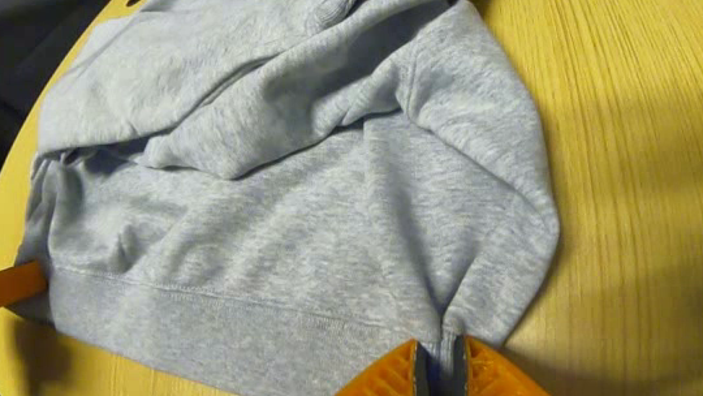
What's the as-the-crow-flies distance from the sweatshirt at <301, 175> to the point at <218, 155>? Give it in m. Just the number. 0.046
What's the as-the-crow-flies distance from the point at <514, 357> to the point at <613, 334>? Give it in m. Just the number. 0.039
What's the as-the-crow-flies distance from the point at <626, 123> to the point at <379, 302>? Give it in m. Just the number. 0.143
